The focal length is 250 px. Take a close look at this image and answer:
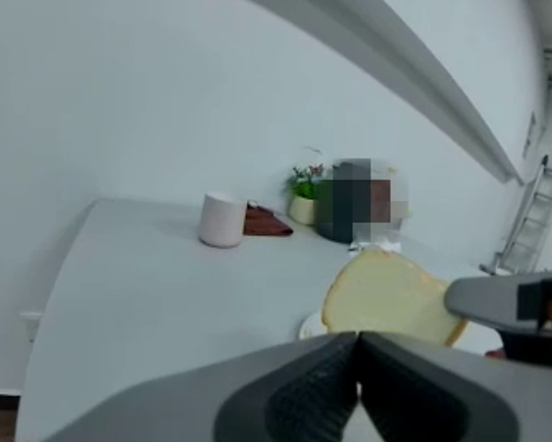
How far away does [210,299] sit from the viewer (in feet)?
1.087

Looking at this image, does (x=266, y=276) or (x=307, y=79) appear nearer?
(x=266, y=276)

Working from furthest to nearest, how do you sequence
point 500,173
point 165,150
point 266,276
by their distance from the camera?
point 500,173 → point 165,150 → point 266,276

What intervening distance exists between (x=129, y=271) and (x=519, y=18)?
253.8 cm

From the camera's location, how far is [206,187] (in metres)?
0.685

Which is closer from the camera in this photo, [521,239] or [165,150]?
[165,150]

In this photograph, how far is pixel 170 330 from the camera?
26.3cm

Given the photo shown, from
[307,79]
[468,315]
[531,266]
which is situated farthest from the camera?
[531,266]

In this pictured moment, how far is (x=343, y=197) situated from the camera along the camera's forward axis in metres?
0.624

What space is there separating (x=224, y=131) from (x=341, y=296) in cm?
56.0

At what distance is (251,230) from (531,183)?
3.480 m

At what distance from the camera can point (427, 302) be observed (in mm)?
159

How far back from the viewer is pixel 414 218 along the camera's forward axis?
1.212 meters

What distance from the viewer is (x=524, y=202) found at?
205.4cm

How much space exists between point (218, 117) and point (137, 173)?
241 mm

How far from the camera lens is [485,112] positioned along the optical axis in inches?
39.02

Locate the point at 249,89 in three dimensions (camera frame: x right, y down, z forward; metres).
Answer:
(-0.084, -0.348, 0.636)

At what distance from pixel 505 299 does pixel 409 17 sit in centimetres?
90.7

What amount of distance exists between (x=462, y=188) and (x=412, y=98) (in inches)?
36.73

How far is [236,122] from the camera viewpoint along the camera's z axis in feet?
2.150

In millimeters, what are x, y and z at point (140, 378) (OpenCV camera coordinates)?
(-124, 135, 198)

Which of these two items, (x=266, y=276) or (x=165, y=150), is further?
(x=165, y=150)

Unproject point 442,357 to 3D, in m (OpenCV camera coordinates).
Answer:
(0.054, 0.049, 0.067)
